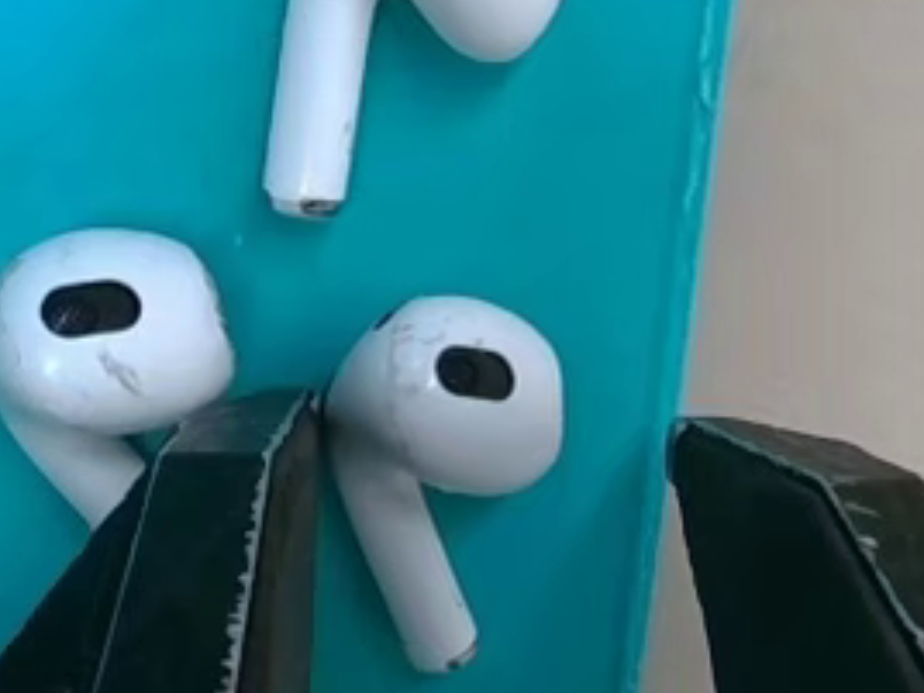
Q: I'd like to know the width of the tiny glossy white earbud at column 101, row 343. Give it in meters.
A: Something like 0.017 meters.
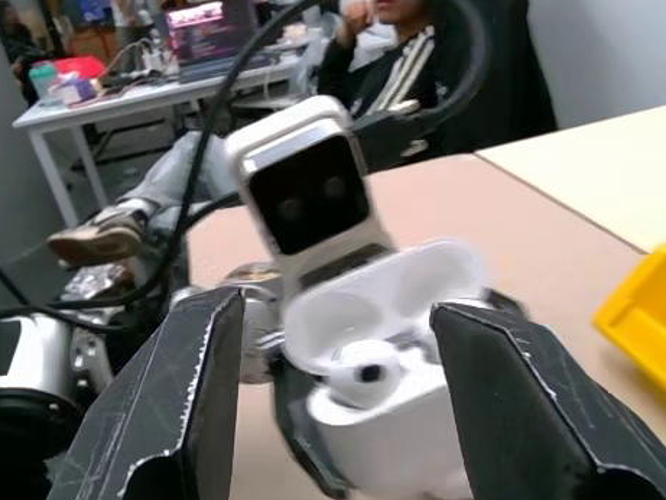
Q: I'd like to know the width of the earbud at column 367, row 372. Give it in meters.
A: Something like 0.017 meters.
